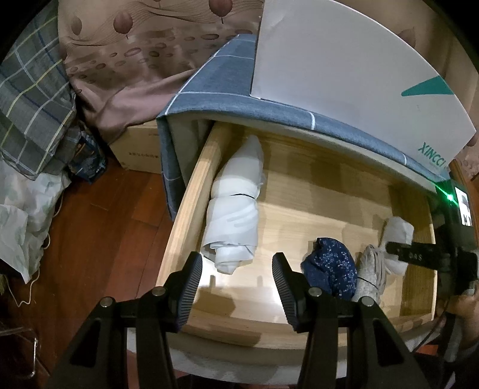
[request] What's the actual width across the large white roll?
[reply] It's about 0.056 m across.
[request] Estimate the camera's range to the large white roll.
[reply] I'd estimate 0.197 m.
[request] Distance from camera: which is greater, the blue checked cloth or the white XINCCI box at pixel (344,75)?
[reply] The more distant is the blue checked cloth.
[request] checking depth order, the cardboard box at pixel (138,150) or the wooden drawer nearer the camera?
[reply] The nearer one is the wooden drawer.
